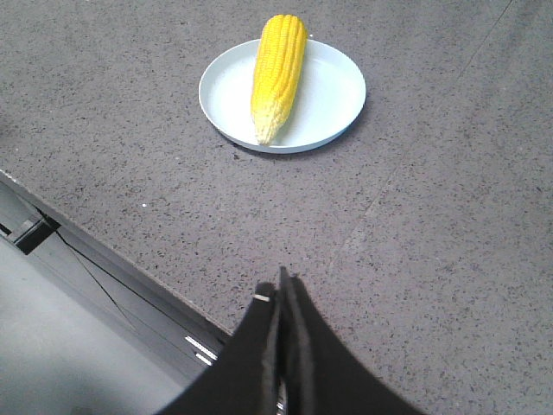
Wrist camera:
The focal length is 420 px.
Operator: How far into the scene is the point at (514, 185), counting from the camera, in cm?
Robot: 41.0 centimetres
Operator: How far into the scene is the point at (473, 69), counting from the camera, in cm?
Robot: 51.5 centimetres
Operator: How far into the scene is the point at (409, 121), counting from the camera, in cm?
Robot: 46.3 centimetres
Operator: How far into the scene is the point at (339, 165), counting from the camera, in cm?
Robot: 42.8 centimetres
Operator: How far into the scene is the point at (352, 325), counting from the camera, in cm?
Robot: 33.1 centimetres
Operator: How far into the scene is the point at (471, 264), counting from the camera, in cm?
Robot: 36.1 centimetres
